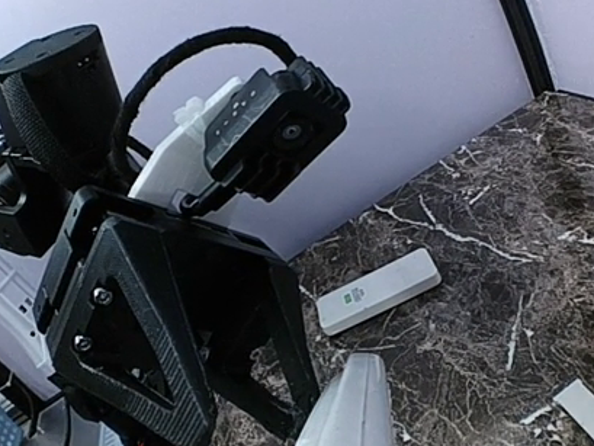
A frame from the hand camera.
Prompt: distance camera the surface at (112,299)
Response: Its depth is about 163 mm.

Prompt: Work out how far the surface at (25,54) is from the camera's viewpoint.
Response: Depth: 213 mm.

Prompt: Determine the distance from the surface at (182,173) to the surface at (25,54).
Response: Approximately 109 mm.

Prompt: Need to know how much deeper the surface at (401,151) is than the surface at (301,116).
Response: 557 mm farther.

